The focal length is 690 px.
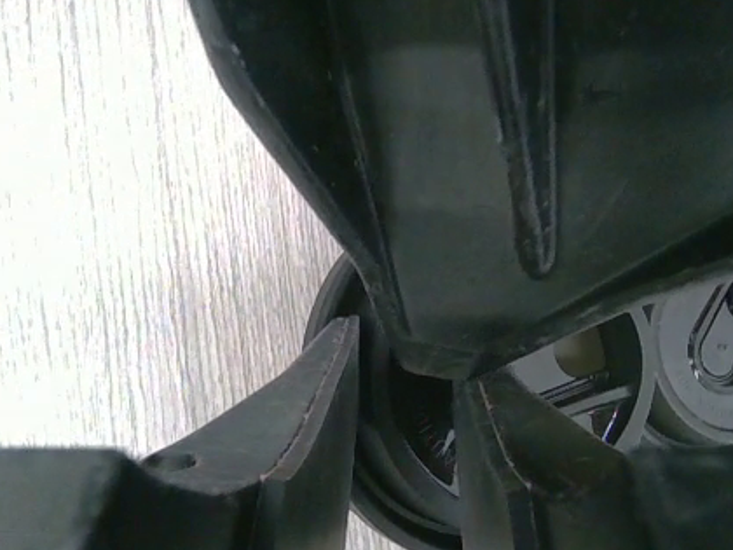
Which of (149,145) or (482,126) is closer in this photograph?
(482,126)

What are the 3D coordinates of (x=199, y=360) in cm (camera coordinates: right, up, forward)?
(-5.6, -2.9, 23.8)

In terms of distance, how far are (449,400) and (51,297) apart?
14.9 cm

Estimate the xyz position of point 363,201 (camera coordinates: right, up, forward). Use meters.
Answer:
(0.000, 0.009, 0.082)

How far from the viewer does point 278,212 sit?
25.2cm

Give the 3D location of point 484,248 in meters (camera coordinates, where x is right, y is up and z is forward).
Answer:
(0.014, 0.003, 0.083)

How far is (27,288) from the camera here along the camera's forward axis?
0.754 feet

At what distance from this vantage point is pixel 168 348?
237mm

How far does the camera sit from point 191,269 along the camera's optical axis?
0.242 metres

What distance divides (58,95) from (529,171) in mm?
216

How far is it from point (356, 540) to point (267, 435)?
0.171m

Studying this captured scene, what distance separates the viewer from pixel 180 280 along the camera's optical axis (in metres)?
0.241

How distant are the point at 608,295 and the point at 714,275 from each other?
0.015 meters

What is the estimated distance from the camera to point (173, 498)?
4.4 cm

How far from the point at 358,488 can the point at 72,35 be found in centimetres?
19.3

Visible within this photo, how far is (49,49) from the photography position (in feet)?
0.795

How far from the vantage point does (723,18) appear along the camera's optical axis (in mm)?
51

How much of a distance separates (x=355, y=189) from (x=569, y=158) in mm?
25

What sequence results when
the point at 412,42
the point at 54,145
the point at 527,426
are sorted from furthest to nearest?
the point at 54,145, the point at 527,426, the point at 412,42

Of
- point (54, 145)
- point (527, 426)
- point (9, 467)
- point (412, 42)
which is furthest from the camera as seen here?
point (54, 145)

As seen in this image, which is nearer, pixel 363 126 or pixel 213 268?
pixel 363 126

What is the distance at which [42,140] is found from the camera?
0.237 metres

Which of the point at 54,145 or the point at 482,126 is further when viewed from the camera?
the point at 54,145
